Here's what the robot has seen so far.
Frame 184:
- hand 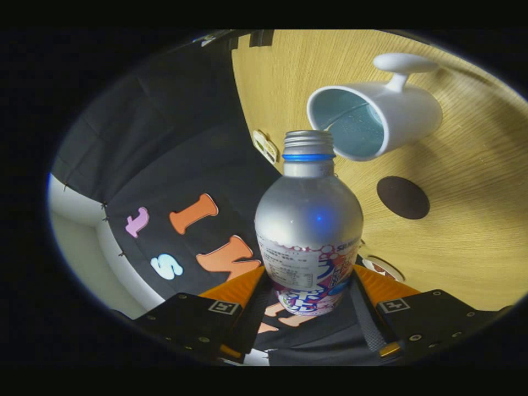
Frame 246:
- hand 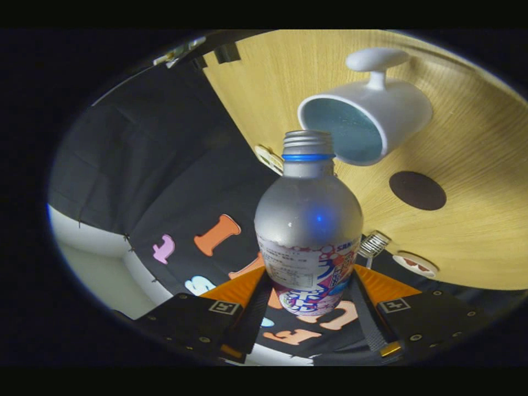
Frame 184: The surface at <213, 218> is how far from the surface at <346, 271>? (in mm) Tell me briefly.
Roughly 654 millimeters in a straight line.
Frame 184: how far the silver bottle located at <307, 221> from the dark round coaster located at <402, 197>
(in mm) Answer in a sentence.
My estimate is 179 millimeters.
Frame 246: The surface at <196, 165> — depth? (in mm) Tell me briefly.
Somewhere near 800 millimeters.
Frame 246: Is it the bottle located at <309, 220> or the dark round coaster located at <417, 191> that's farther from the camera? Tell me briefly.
Farther: the dark round coaster
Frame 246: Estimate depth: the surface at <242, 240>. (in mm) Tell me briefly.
About 693 millimeters.
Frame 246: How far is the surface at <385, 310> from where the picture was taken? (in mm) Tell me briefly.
Estimated at 53 millimeters.
